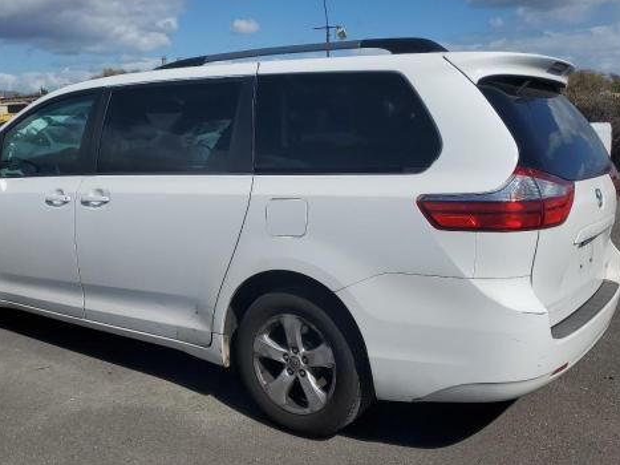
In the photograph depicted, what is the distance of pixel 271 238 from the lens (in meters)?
3.60

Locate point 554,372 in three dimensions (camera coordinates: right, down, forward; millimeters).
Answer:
(1053, 606, 3310)

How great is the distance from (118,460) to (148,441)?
22cm

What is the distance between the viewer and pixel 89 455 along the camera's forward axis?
11.5ft

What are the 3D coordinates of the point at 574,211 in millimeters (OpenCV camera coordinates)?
(1168, -91, 3409)

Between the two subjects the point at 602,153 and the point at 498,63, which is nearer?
the point at 498,63

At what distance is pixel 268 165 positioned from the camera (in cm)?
371

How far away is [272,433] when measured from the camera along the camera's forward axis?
3.77 meters

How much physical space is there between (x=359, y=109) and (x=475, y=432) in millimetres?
1707

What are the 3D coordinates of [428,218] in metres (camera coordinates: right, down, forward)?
(0.49, -0.06, 3.19)

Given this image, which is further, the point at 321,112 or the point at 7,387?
the point at 7,387

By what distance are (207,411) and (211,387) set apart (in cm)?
37

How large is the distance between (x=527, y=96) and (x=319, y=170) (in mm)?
1023

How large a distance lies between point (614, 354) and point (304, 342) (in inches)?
94.5

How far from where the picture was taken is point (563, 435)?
12.4 ft

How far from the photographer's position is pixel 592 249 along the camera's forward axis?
12.4 feet

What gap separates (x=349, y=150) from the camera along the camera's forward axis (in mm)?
3491

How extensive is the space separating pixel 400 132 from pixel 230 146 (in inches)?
36.8

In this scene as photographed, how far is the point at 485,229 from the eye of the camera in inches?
123

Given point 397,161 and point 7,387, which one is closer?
point 397,161

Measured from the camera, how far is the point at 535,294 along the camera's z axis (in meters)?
3.23
